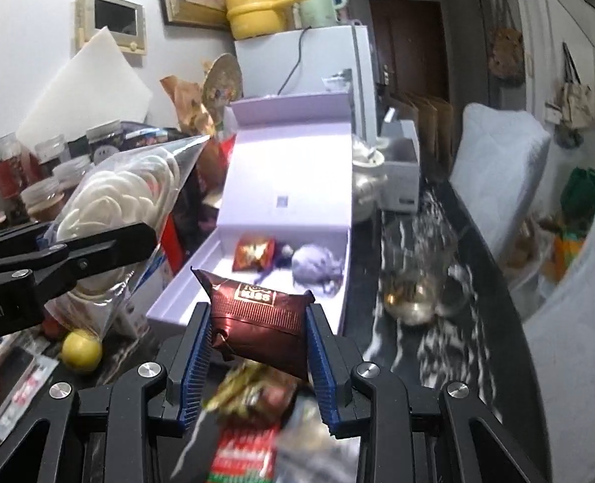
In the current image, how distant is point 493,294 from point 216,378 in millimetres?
386

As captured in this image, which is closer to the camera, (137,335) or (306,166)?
(137,335)

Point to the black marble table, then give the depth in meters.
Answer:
(440, 363), 0.299 meters

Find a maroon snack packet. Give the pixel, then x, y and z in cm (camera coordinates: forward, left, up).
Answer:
[261,314], at (11.0, 1.3, -2.7)

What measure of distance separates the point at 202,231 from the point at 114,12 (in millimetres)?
578

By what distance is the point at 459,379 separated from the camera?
10.88 inches

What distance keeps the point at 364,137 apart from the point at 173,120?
2.233 feet

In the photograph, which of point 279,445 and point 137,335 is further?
point 137,335

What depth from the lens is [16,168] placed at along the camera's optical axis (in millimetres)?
319

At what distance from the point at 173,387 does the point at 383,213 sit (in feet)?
1.94

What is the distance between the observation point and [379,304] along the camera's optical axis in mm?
395

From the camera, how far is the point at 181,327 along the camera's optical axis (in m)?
0.31

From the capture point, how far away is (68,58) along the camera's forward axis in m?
0.41

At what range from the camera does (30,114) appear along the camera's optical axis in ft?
1.15

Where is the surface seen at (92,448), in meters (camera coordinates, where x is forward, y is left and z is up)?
(0.213, 0.204, -0.224)

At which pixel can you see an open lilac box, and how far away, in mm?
(266, 239), 487 mm

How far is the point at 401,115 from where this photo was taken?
3.844 ft

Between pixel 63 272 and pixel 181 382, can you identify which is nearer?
pixel 181 382

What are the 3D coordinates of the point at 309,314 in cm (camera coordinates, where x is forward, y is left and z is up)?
(11.0, -0.5, -2.6)

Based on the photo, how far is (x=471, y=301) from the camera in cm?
37.4
